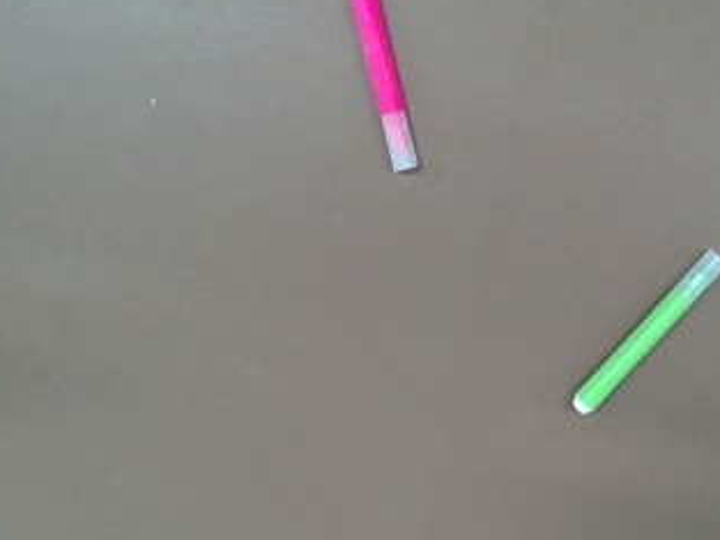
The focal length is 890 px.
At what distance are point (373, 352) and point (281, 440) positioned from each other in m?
0.09

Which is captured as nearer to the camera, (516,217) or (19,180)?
(516,217)

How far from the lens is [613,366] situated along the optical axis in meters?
0.55

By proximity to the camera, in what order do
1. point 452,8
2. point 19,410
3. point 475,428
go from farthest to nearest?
point 19,410 → point 475,428 → point 452,8

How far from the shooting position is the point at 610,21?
529 mm

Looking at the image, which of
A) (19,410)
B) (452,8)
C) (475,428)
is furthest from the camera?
(19,410)

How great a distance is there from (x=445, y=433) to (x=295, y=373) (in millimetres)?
106

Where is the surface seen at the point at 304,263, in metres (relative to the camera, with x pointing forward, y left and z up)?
(0.583, 0.034, 0.004)

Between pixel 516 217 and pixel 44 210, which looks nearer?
pixel 516 217

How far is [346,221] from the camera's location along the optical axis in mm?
574

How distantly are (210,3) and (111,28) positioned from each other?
2.57 inches

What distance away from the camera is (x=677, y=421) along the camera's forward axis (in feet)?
1.83

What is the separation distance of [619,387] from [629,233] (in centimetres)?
10.0

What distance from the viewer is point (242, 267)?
590 millimetres

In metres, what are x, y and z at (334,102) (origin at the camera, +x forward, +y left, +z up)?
(0.564, 0.014, 0.104)

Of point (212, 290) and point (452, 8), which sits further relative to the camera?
point (212, 290)

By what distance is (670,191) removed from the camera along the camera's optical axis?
53.8cm

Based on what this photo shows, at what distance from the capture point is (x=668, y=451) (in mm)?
562

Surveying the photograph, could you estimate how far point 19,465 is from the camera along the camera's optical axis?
0.64m

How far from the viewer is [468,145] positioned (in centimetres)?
55.4

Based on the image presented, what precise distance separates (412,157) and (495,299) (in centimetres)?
10.4

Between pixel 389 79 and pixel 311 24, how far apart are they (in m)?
0.06

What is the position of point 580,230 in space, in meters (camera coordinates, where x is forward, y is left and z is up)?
(0.551, -0.139, 0.025)
